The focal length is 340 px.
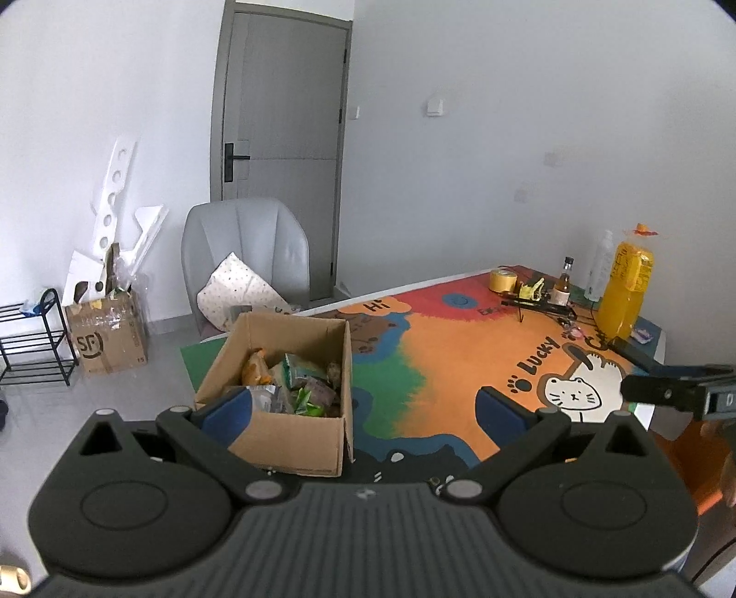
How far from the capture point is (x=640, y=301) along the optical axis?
0.657 meters

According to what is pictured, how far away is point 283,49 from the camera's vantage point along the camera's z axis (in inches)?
64.32

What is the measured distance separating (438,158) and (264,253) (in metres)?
0.948

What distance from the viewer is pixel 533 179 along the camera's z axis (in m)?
1.154

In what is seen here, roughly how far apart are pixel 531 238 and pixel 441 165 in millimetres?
589

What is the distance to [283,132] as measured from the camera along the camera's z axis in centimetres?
189.3

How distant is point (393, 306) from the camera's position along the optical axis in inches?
31.56

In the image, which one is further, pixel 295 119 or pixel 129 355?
pixel 295 119

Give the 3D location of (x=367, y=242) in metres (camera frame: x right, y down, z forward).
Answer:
(0.020, -0.417, 2.137)

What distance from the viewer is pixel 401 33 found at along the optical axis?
1.474m

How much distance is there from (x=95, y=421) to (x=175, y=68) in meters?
2.096

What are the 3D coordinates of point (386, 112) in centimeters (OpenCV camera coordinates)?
(12.6, -112.4, 173.8)

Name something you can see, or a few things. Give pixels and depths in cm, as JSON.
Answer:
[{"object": "colourful worktop", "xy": [465, 350], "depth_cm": 64.1}]

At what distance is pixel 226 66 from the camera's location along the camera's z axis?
1.500 metres

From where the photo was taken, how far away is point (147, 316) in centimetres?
179.2

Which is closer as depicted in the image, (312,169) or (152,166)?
(152,166)

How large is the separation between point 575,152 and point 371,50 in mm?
1468

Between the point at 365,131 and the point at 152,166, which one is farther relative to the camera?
the point at 365,131
